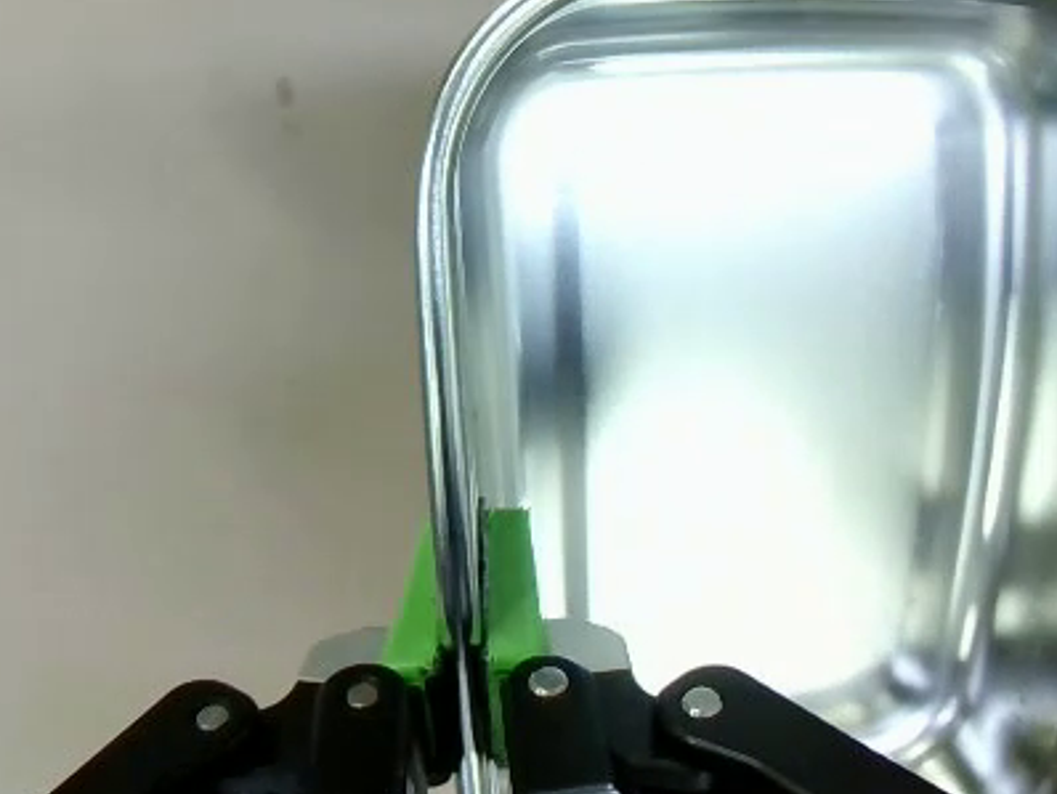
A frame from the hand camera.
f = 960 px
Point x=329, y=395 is 0.0 inches above the table.
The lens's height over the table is 13.4 inches.
